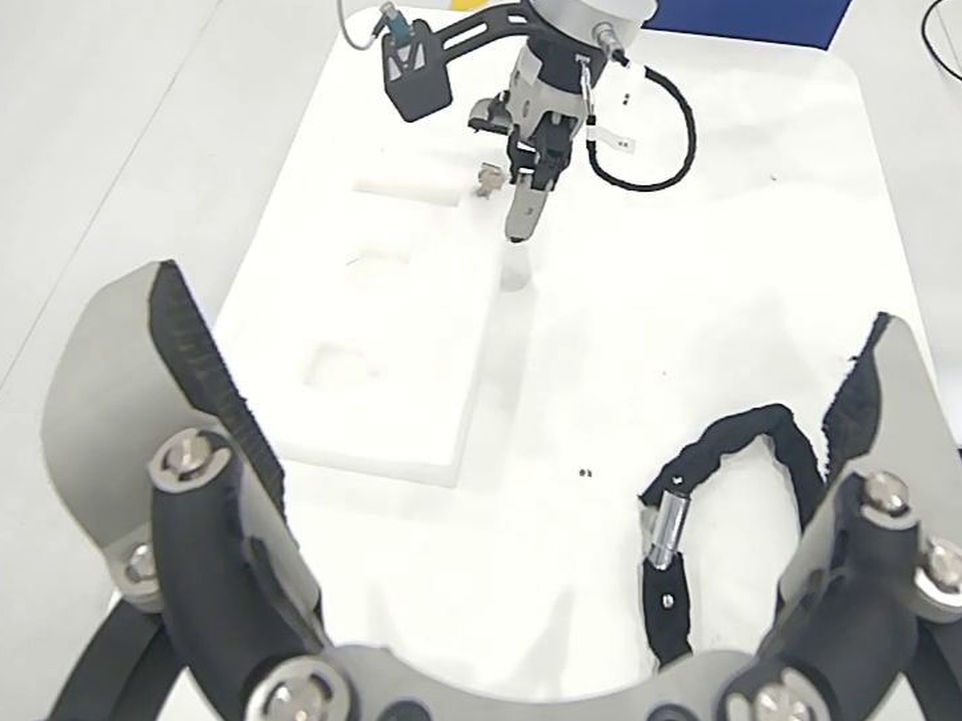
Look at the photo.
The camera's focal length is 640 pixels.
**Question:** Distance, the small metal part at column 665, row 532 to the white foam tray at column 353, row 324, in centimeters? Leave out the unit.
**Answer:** 27.1

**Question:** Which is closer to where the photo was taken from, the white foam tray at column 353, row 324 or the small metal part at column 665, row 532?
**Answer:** small metal part

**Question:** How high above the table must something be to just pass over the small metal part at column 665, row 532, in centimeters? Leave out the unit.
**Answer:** 3.8

